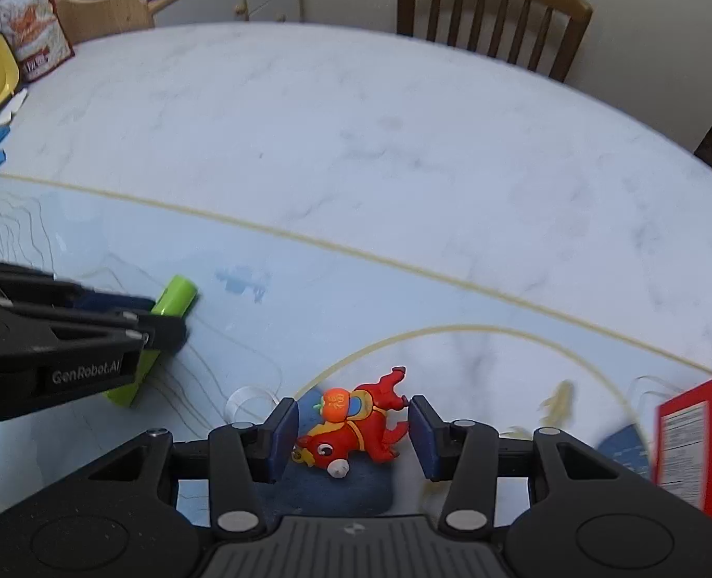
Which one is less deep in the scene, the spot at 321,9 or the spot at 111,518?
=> the spot at 111,518
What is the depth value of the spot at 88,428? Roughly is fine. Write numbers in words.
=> seven inches
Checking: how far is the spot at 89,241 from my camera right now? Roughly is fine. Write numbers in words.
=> nine inches
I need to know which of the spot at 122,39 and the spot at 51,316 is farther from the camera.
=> the spot at 122,39
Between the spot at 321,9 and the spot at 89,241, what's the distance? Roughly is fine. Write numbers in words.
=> forty-one inches
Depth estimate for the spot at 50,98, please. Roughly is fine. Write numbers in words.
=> fourteen inches
